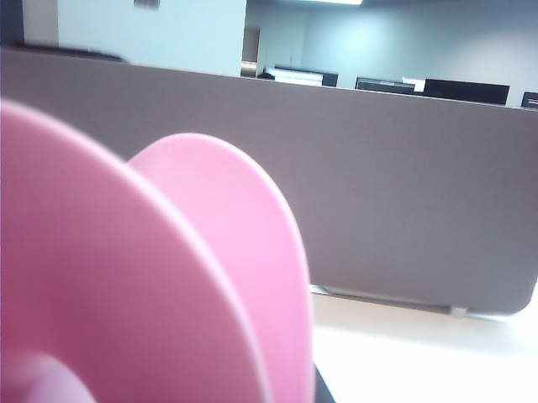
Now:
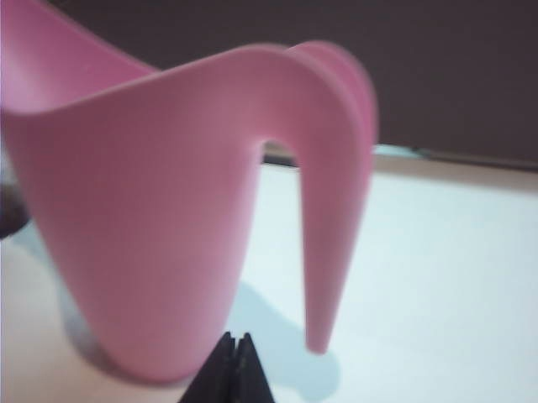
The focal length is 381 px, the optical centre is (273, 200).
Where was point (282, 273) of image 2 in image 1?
out of view
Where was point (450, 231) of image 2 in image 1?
out of view
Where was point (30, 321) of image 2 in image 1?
out of view
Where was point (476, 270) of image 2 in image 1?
out of view
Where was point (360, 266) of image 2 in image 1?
out of view
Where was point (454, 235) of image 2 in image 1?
out of view
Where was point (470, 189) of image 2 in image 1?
[386, 344]
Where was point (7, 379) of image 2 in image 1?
out of view
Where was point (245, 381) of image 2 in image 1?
on the gripper
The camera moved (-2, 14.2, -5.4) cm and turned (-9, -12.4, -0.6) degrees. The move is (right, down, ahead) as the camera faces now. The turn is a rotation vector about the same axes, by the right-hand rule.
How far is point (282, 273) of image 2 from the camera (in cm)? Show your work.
Match in image 1: out of view, so can't triangulate
Depth ~ 37.6 cm
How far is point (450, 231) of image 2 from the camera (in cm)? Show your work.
Match in image 1: out of view, so can't triangulate
Depth ~ 46.5 cm
